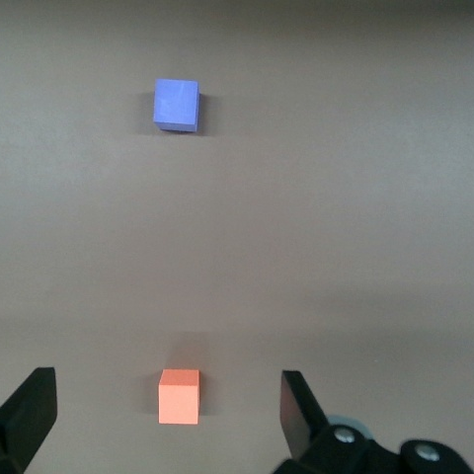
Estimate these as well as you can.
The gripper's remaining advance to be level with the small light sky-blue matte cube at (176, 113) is 40 cm.
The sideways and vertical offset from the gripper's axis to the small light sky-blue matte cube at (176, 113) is 1 cm to the left and 19 cm up.
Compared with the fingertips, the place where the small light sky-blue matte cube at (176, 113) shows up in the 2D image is higher.
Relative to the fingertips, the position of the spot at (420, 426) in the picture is lower.
